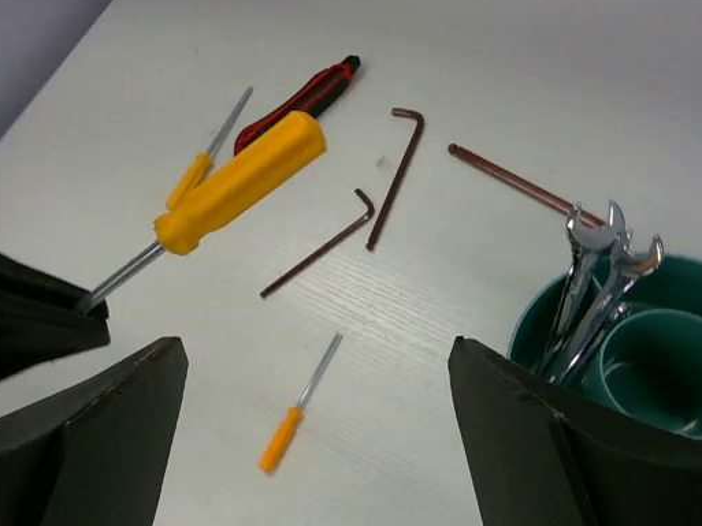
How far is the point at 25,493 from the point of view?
68 millimetres

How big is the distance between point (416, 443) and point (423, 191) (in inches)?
8.18

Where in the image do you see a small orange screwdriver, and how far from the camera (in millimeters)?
(292, 428), 400 millimeters

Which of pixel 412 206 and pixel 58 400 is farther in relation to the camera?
pixel 412 206

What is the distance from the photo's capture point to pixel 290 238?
479 mm

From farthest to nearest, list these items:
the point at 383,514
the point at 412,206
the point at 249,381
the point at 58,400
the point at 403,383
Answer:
the point at 412,206 → the point at 249,381 → the point at 403,383 → the point at 383,514 → the point at 58,400

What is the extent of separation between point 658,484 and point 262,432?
0.380 meters

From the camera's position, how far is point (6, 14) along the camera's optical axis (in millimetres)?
628

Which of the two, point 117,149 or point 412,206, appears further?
point 117,149

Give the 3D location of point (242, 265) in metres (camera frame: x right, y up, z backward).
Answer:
(-0.097, -0.003, -0.478)

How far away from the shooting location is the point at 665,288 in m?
0.325

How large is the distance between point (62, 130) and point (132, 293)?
0.264 m

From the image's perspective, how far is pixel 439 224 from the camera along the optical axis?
0.451m

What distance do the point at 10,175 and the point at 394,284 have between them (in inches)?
19.10

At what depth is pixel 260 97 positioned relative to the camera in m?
0.563

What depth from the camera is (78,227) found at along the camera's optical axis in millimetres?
546

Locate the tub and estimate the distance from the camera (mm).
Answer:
(689, 290), 316 mm

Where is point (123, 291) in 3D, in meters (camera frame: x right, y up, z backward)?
(-0.215, -0.027, -0.496)

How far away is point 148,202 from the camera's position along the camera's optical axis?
537mm
